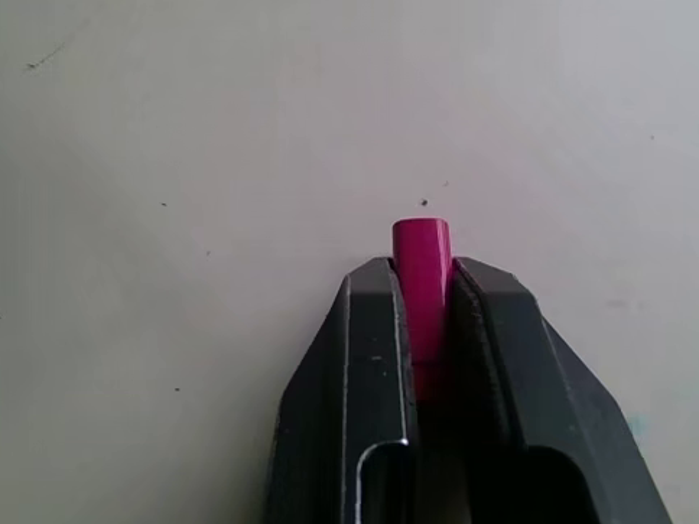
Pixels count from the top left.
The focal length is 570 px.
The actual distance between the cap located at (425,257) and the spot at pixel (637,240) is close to 4.9 cm.
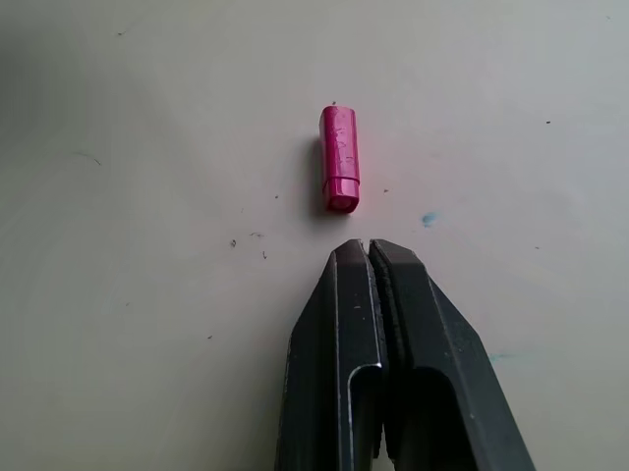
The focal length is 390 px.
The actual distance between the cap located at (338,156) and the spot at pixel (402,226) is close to 2.8 cm.
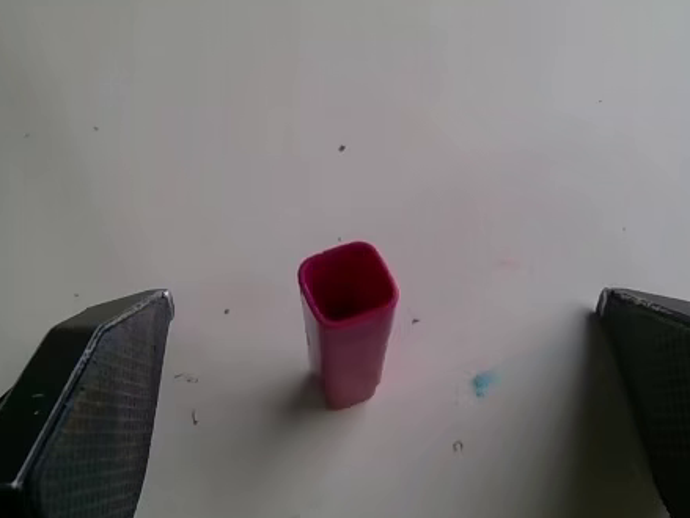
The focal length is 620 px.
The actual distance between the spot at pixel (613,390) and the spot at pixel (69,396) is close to 8.3 cm.
